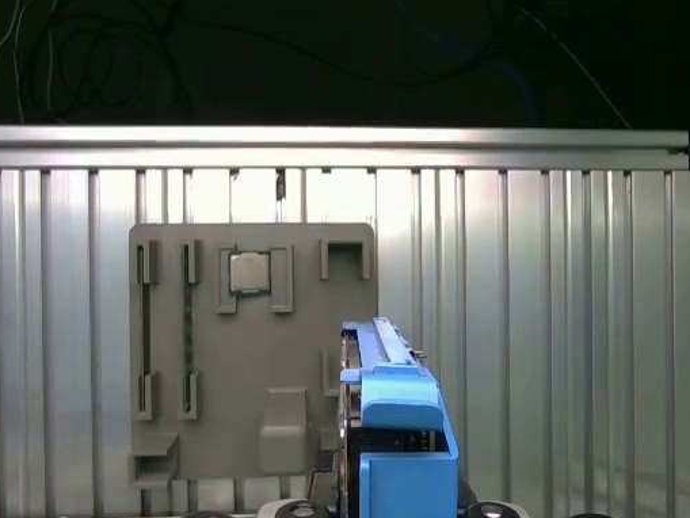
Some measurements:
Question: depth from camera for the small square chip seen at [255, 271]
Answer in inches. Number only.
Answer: 18

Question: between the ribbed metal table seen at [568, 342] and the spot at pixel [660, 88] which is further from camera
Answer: spot at pixel [660, 88]

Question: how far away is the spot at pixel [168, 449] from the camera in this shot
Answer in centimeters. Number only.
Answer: 42

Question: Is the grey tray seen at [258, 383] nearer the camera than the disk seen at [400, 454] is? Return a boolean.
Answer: false

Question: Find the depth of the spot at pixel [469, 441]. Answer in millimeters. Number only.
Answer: 481

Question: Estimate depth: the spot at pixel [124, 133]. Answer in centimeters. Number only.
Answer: 46

